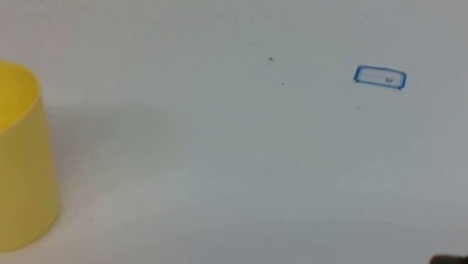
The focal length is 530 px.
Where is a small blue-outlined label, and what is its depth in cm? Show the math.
Pixel: (382, 77)
Edge pixels: (355, 72), (406, 81)
Apparent span = √((406 - 355)² + (81 - 72)²) = 52 px
Actual span ≈ 3.7 cm
Depth = focal length × actual span / apparent span = 530 × 3.7 / 52 = 37.7 cm
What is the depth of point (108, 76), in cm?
40.4
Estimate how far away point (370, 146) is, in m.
0.339
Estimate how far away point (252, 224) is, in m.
0.294
